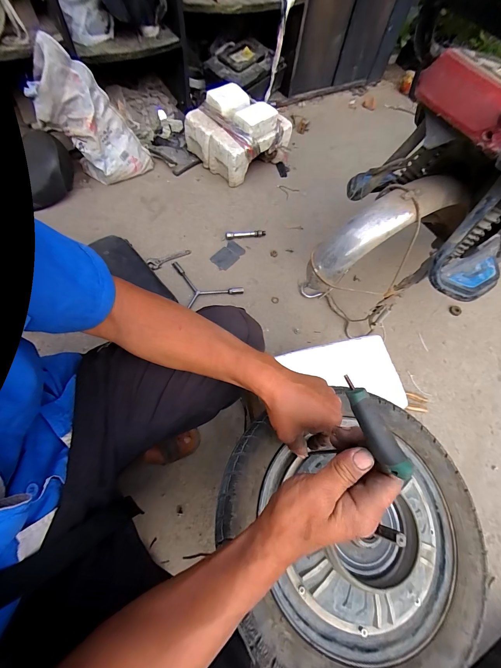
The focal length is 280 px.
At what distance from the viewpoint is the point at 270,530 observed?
0.821ft

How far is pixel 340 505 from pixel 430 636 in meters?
0.27

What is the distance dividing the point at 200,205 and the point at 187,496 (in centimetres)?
94.2

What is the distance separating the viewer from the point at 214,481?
2.145 ft

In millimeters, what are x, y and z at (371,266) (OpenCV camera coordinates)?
(425, -239, 982)

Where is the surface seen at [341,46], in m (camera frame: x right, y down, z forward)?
(0.500, -1.569, 1.522)

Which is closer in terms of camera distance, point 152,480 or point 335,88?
point 152,480

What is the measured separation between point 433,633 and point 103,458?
18.51 inches

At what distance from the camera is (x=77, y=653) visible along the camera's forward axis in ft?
0.81

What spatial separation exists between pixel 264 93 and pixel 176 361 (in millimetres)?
1545

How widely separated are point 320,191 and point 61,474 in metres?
1.21

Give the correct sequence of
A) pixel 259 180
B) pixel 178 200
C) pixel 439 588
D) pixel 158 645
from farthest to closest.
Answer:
pixel 259 180 → pixel 178 200 → pixel 439 588 → pixel 158 645

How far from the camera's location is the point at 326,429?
336mm

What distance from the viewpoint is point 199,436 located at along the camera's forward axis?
67.7 centimetres

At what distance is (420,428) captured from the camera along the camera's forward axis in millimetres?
426

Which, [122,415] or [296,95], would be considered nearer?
[122,415]

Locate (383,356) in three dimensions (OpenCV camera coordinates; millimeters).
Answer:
(253, 42, 530)

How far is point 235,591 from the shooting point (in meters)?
0.24

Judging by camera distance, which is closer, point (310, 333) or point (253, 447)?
point (253, 447)

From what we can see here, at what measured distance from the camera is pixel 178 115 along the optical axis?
115.5 cm

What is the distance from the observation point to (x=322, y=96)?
5.198 feet

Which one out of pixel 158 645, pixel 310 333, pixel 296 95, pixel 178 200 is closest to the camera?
pixel 158 645

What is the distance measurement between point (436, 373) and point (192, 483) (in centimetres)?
73.8
